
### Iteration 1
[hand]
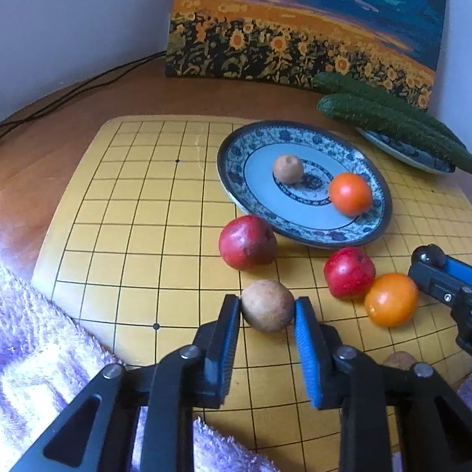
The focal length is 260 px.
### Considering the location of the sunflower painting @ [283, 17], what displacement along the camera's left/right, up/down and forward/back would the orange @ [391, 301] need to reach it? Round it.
4 centimetres to the left; 36 centimetres up; 15 centimetres forward


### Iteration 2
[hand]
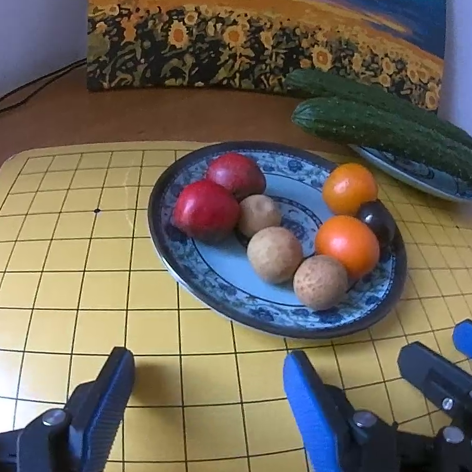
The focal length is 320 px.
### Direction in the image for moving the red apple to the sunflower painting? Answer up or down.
up

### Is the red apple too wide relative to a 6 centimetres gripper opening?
no

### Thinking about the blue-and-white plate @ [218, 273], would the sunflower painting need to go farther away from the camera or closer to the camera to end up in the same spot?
closer

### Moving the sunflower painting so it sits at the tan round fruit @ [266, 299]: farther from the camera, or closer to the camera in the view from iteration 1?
closer

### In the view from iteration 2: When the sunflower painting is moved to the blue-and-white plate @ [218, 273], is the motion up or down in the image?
down

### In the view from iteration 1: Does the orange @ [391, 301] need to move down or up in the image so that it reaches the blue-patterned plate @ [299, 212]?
up

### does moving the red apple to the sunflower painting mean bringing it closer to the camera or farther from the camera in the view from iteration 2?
farther

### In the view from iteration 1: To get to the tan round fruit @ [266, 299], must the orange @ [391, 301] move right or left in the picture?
left

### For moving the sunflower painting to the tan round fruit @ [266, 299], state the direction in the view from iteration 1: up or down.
down

